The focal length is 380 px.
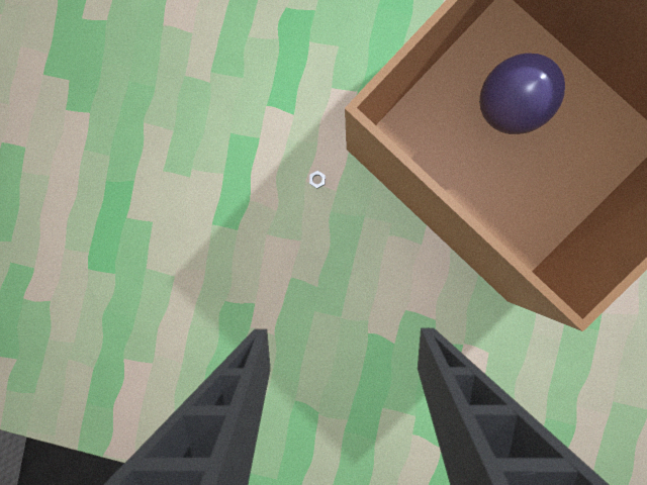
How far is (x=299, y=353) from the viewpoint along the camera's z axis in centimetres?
24.9

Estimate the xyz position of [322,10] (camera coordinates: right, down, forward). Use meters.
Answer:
(0.000, -0.151, 0.245)

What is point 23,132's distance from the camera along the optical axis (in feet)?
0.85

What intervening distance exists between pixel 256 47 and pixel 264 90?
1.12 inches

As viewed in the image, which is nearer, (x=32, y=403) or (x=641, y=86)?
(x=641, y=86)

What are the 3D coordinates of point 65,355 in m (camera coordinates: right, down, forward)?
(-0.178, 0.078, 0.260)

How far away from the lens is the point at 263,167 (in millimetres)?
249

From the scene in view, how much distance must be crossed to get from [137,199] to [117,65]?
9.2cm

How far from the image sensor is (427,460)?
24.4 cm

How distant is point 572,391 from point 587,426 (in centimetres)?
2.4

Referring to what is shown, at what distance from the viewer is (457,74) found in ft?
0.78

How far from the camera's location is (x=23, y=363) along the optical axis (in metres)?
0.26

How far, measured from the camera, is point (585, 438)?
23.6 cm

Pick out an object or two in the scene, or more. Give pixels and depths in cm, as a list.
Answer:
- ball (522, 93): 19.5 cm
- nut (317, 174): 24.2 cm
- bin (525, 181): 23.5 cm

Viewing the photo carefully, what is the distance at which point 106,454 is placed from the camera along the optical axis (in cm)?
25.9

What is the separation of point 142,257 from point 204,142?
0.09 meters

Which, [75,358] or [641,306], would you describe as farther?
[75,358]

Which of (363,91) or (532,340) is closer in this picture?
(363,91)
